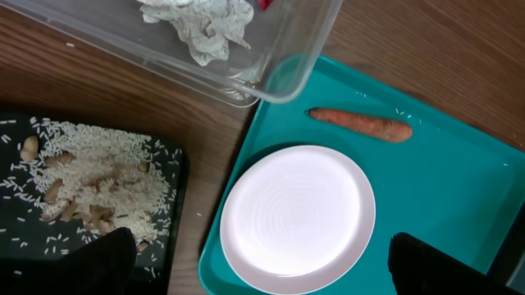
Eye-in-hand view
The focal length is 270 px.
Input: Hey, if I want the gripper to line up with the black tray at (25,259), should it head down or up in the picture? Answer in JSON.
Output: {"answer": "down"}
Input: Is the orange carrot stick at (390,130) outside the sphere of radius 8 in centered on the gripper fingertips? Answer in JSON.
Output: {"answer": true}
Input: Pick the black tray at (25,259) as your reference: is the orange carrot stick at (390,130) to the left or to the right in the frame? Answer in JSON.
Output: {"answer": "right"}
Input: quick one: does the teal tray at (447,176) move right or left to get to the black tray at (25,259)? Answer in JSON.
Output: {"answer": "left"}
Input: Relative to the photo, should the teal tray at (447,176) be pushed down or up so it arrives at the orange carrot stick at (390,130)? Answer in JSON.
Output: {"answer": "up"}
